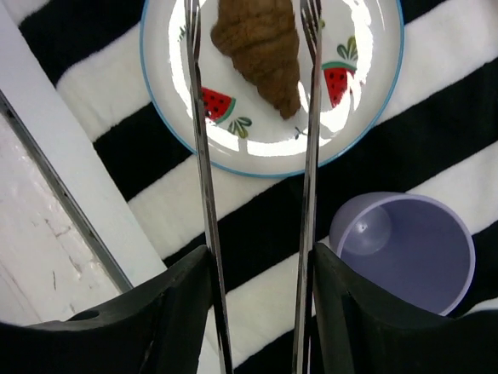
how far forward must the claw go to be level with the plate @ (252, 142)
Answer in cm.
14.1

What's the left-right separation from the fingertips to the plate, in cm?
left: 1.2

